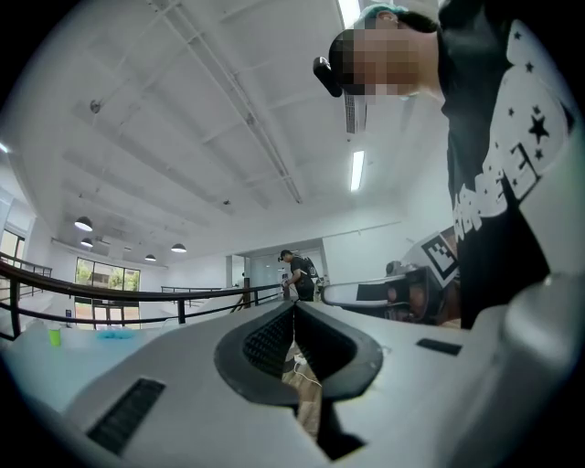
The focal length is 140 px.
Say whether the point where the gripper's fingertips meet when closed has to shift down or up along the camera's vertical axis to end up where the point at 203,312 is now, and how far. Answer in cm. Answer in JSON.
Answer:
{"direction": "down", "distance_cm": 87.2}

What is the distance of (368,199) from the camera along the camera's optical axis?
3965mm

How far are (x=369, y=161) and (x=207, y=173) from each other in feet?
13.709

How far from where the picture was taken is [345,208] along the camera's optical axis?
4120 mm

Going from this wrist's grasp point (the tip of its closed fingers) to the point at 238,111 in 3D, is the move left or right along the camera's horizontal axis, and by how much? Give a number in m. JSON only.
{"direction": "left", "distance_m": 0.864}

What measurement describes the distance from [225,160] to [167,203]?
9.851ft

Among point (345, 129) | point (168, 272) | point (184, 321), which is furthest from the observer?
point (168, 272)

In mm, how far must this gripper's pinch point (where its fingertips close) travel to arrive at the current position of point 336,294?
66

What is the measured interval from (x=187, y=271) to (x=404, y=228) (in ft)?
28.475

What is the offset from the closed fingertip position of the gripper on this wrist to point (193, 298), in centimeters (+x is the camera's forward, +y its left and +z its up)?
(111.1, 107.8, -65.1)

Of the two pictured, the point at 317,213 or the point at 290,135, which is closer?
the point at 290,135

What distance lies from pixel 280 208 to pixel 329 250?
219.0 centimetres

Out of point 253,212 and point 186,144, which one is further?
point 253,212

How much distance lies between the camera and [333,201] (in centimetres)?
427.9

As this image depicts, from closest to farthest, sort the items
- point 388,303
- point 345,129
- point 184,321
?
point 388,303 < point 184,321 < point 345,129

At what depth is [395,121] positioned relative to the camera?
73.18 inches

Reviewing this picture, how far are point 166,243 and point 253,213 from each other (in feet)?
18.368

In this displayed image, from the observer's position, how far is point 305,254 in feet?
19.612

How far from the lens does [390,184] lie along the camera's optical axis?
3.710 m

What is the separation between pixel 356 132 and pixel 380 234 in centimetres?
301.0

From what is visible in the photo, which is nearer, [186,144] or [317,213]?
[186,144]

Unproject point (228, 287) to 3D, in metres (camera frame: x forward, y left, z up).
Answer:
(4.883, 2.510, -2.114)

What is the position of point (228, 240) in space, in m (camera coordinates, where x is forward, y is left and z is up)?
(5.146, 2.546, -0.307)

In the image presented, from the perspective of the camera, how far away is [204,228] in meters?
5.646

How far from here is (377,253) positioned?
356.4 cm

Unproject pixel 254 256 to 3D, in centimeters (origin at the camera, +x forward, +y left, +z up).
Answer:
(632.9, 180.0, -109.9)

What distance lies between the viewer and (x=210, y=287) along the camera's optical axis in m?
4.950
